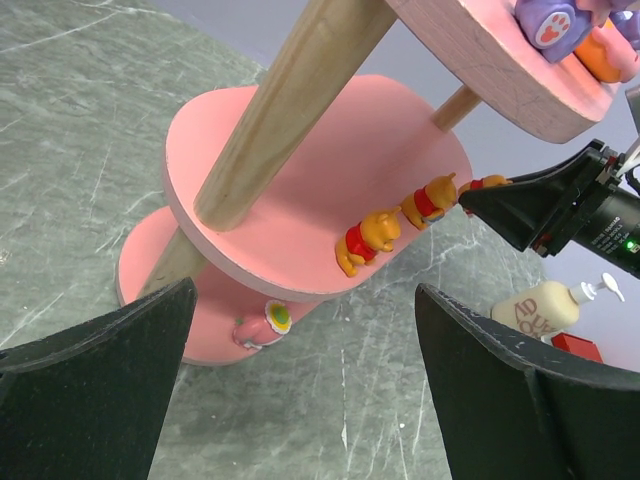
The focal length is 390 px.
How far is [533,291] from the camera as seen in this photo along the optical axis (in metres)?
0.645

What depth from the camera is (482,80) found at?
0.127 meters

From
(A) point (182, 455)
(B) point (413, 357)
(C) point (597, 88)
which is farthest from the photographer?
(B) point (413, 357)

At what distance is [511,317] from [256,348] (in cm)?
48.1

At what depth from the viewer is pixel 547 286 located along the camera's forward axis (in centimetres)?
62.9

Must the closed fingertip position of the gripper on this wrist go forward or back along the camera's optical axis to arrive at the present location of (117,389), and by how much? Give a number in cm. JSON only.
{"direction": "back", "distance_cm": 5.4}

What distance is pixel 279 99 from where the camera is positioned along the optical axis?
0.161 metres

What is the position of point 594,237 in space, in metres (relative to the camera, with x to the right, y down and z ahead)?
(0.234, -0.004, 0.328)

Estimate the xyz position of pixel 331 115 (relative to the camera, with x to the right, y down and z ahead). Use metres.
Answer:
(0.012, -0.118, 0.362)

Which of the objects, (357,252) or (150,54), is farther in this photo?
(150,54)

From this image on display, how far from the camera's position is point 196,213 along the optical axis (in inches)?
8.81

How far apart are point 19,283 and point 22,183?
10.5 centimetres

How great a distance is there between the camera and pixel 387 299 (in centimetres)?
57.0

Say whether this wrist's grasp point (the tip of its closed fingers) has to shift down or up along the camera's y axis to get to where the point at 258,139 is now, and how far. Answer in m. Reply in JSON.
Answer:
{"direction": "up", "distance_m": 0.064}

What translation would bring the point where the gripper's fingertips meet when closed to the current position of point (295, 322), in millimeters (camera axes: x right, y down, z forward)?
(-20, 71, 284)

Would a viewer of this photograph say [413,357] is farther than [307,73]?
Yes

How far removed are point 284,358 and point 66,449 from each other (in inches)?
14.37

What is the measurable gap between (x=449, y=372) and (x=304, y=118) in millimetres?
114

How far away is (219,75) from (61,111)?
255mm

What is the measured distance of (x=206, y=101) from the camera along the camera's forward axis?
27.8 cm

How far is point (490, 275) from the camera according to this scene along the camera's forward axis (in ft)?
2.515

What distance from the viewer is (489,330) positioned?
9.5 centimetres

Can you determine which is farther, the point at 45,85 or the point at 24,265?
the point at 45,85

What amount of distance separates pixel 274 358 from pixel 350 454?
0.428 ft

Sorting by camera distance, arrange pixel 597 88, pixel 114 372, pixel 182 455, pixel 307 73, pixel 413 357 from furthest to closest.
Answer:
pixel 413 357, pixel 182 455, pixel 597 88, pixel 307 73, pixel 114 372

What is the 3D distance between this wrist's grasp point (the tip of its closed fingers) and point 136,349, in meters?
0.063

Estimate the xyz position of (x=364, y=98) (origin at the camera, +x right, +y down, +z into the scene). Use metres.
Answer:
(0.049, -0.153, 0.416)
